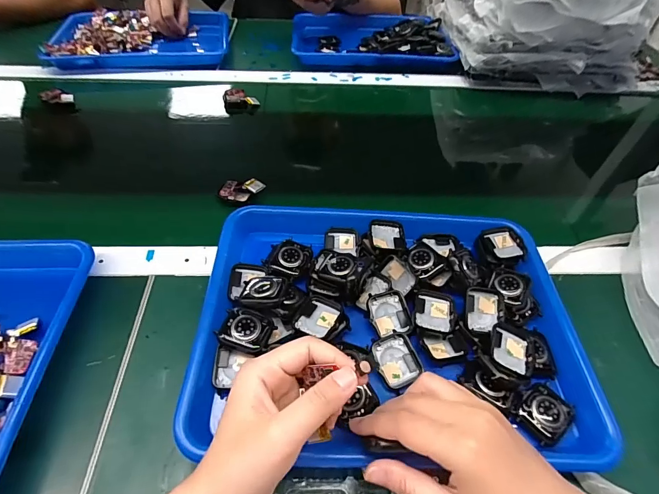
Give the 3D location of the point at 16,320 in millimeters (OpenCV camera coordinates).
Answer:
(-293, 69, 349)

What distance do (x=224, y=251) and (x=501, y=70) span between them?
607mm

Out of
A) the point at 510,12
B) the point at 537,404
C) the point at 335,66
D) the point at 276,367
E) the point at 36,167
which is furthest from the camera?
the point at 36,167

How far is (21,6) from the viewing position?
80.9 cm

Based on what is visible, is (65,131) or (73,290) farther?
(65,131)

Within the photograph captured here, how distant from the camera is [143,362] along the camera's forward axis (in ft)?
1.069

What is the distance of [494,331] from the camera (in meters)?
0.329

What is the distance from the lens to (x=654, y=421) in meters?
0.323

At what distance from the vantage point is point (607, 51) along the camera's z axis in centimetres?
65.5

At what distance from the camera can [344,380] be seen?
0.217m

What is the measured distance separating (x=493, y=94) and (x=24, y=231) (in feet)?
2.691

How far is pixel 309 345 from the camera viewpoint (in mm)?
234

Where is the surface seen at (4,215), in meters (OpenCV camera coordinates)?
(-0.461, -0.045, 0.529)

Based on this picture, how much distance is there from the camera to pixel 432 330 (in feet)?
1.083

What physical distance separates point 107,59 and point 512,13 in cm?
71.9

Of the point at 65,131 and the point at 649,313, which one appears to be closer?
the point at 649,313

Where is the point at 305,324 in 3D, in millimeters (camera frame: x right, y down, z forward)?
(-21, 69, 329)

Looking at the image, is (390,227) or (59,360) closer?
(59,360)

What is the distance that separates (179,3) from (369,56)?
411mm

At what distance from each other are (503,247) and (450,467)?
24.6 cm

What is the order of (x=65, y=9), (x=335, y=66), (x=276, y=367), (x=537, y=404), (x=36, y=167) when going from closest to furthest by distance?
1. (x=276, y=367)
2. (x=537, y=404)
3. (x=335, y=66)
4. (x=65, y=9)
5. (x=36, y=167)

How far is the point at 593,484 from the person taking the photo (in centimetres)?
28.2

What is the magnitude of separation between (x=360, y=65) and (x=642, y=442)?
691 mm
